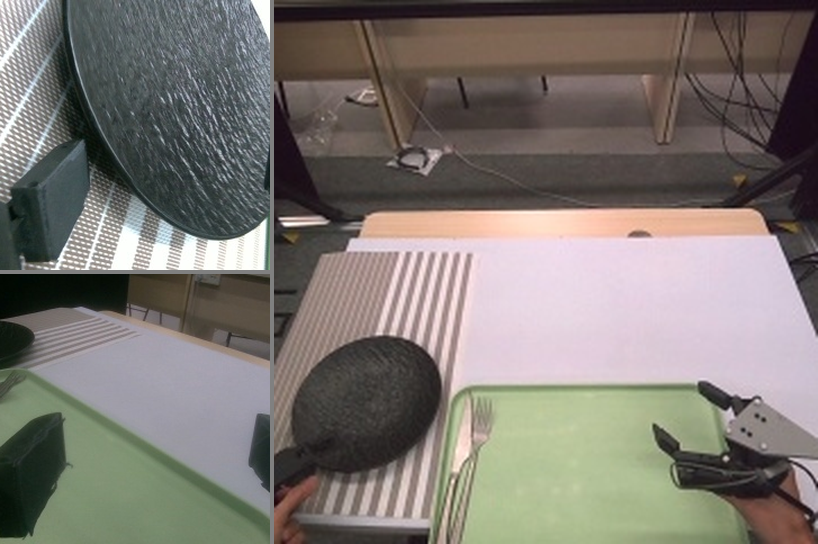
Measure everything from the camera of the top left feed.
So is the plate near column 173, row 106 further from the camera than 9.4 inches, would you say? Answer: no
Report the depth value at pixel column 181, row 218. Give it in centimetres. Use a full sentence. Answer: The depth of pixel column 181, row 218 is 11.1 centimetres.
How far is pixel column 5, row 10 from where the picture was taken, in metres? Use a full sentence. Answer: From where the picture was taken, pixel column 5, row 10 is about 0.103 metres away.
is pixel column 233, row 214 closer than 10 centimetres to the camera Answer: no
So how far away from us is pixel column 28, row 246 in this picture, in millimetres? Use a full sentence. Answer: The distance from the camera to pixel column 28, row 246 is 65 millimetres.
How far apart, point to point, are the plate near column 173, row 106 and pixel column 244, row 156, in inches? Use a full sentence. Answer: Going straight from the plate near column 173, row 106 to pixel column 244, row 156 covers 2.9 inches.
